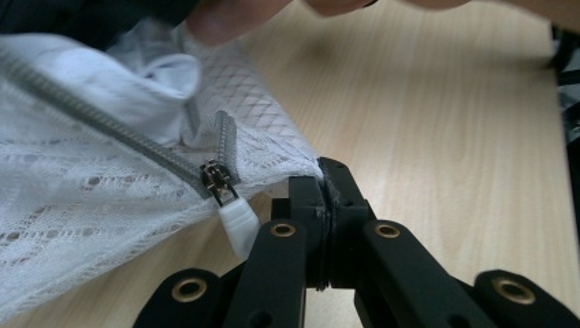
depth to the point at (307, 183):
91 millimetres
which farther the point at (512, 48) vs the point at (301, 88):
The point at (512, 48)
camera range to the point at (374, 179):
143 millimetres
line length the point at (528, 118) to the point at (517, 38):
78 millimetres
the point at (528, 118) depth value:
186 millimetres
